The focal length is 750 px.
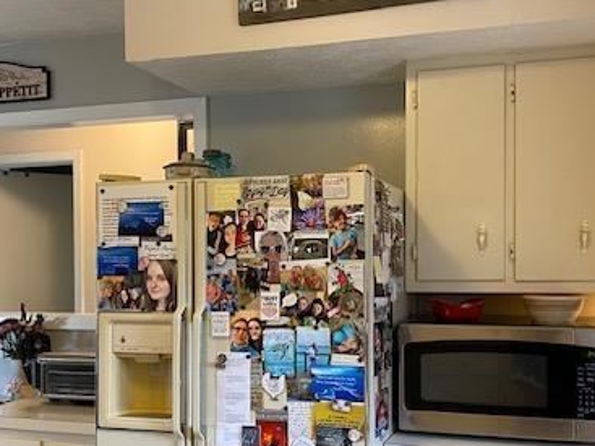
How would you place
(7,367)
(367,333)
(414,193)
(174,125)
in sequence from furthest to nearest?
(174,125), (7,367), (414,193), (367,333)

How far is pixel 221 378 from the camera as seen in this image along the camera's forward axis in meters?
2.21

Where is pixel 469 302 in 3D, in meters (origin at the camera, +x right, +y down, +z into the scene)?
(0.57, 0.27, 2.47)

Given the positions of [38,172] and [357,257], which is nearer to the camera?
[357,257]

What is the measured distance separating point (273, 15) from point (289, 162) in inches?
27.5

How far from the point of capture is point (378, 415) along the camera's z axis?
86.3 inches

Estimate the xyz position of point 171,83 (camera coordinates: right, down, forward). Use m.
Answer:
(-0.49, -0.53, 2.92)

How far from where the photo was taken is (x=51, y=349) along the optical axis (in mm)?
3227

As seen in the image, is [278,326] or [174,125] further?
[174,125]

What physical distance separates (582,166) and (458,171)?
0.39m

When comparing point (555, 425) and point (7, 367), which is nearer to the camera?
point (555, 425)

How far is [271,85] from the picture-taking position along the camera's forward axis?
9.32ft

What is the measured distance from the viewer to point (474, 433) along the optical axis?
2.29 m

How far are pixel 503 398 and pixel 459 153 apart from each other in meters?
0.81

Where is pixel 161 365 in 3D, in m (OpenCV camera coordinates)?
(-0.45, 0.47, 2.44)

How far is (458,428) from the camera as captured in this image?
7.56 ft

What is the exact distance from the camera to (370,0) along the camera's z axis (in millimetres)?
2298

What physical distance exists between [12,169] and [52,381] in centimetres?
227

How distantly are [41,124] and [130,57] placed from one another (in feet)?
3.31

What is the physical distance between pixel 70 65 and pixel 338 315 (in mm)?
1875

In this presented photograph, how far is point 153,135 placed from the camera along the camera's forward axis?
4386mm

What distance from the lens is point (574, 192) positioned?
238 centimetres

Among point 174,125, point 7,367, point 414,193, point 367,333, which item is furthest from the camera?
point 174,125
